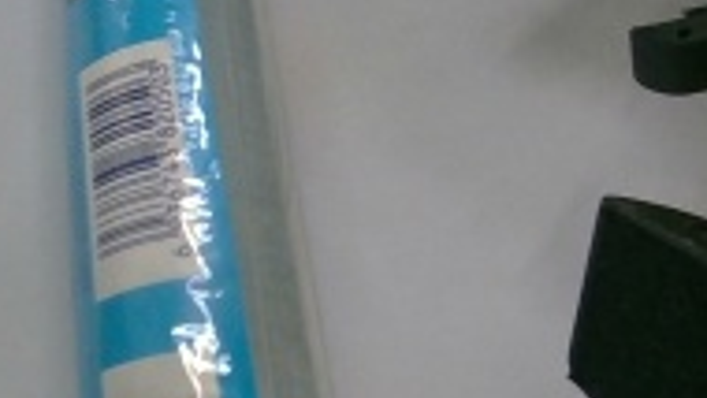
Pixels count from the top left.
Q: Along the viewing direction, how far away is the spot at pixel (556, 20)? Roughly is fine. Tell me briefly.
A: The depth is 308 mm.
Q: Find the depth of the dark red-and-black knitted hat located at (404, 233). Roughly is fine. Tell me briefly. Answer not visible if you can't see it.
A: not visible
